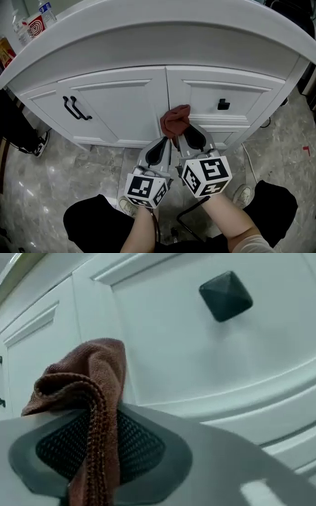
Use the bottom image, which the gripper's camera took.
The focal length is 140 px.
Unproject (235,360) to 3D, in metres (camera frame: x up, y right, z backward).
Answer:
(0.012, 0.062, -0.112)

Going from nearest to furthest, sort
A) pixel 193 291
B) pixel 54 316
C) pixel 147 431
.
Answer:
pixel 147 431 < pixel 193 291 < pixel 54 316

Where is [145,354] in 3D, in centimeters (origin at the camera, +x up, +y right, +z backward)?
(2.2, -1.0, -12.4)

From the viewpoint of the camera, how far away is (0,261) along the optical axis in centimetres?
75.8

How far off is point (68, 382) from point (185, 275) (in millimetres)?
133

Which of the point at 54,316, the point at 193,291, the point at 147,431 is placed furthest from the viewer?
the point at 54,316

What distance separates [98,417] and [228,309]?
0.118 m

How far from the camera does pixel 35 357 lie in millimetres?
162

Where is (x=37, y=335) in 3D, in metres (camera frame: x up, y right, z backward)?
(0.059, -0.186, -0.154)

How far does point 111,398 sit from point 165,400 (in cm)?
4.8

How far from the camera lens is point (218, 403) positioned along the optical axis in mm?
116

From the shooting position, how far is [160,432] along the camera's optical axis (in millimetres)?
79

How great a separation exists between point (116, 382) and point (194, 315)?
0.277ft

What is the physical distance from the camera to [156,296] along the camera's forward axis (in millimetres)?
113

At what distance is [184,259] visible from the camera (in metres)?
0.101

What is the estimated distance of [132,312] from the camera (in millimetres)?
119

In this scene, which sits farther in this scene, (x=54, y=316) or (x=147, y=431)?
(x=54, y=316)

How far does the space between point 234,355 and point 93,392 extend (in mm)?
110

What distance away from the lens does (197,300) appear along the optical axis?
10.8 centimetres

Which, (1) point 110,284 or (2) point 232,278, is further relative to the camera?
(1) point 110,284

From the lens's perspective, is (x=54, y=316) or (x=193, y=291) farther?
(x=54, y=316)

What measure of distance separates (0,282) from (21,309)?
0.398 feet

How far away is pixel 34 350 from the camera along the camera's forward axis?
160 millimetres
